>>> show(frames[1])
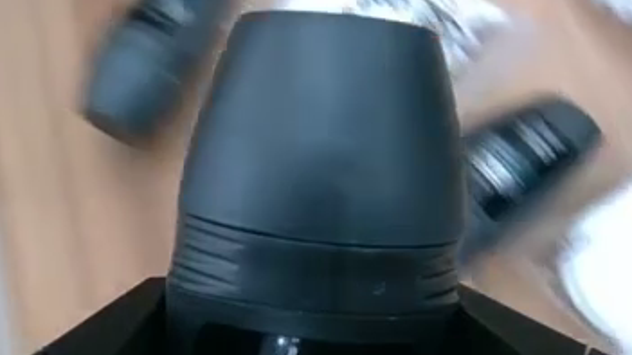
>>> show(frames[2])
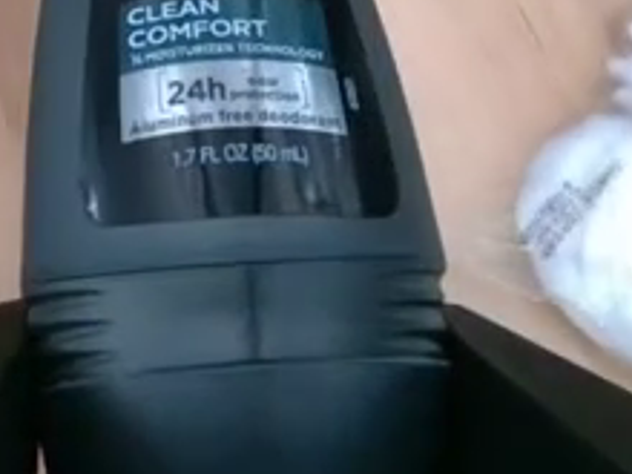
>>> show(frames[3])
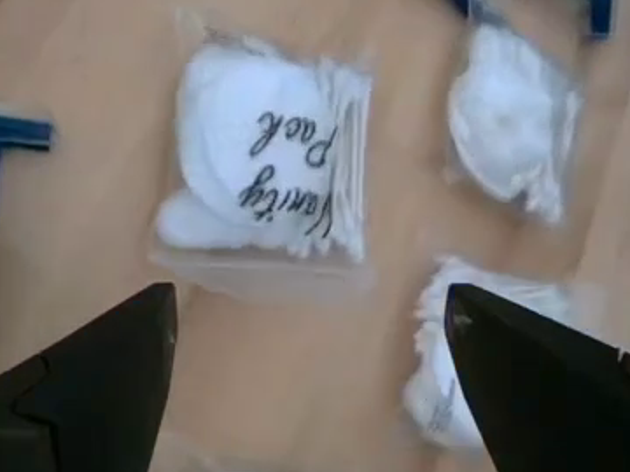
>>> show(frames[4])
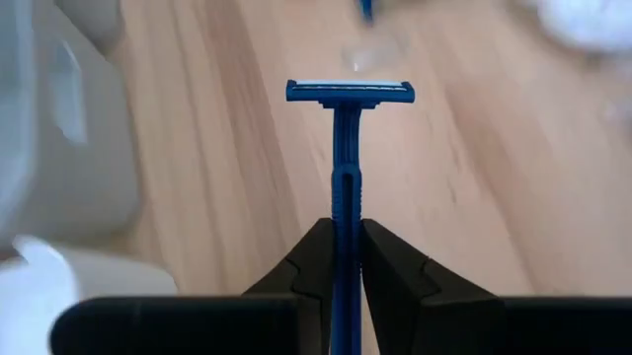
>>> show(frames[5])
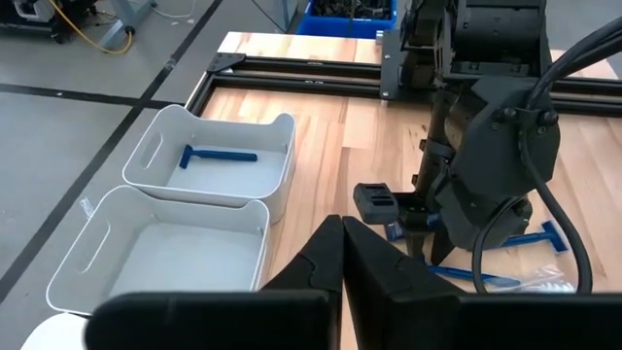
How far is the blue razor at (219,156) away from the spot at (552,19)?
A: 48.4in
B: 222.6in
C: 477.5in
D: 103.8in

D

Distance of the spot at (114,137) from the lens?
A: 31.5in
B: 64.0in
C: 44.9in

B

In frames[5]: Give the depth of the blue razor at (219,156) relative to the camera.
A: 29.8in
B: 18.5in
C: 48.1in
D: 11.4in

B

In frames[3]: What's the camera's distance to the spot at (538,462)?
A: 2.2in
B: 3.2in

B

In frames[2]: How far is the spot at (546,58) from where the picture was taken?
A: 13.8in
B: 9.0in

B

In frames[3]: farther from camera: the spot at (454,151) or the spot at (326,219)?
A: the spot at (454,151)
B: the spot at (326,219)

A

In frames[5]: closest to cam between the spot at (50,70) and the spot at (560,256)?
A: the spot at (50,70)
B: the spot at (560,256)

B

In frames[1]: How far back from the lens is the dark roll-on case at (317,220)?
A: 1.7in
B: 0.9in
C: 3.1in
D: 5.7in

C

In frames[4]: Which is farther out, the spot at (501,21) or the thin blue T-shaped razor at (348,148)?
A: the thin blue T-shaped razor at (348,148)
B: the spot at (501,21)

B

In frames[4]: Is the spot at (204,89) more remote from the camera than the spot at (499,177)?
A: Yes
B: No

A

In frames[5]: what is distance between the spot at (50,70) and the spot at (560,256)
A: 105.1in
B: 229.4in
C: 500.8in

A

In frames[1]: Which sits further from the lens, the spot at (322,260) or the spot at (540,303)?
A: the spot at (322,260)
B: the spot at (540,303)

B

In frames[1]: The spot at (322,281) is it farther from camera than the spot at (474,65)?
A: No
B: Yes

A

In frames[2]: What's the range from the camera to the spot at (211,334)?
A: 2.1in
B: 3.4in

B

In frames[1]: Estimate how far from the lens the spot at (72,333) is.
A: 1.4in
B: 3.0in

B

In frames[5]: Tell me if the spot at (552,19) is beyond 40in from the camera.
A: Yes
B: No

A

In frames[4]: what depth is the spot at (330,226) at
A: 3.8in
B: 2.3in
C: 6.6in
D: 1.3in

A

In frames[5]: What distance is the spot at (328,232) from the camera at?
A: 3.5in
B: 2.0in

A

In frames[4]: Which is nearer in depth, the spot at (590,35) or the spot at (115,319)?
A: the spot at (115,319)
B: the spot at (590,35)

A

